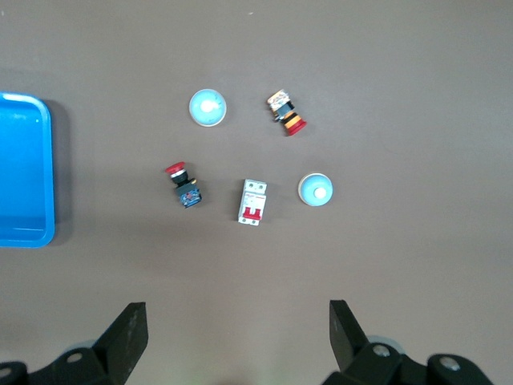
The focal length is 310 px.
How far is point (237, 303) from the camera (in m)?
0.630
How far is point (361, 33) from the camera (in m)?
0.554
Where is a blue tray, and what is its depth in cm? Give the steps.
Position in the image: (27, 216)
Edge pixels: (27, 95), (27, 247)
Span in pixels = 247 - 95 = 152 px
Real span: about 26.2 cm
Distance from the camera = focal length * real span / span in pixels = 310 * 26.2 / 152 = 53.4 cm
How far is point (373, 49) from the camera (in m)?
0.561
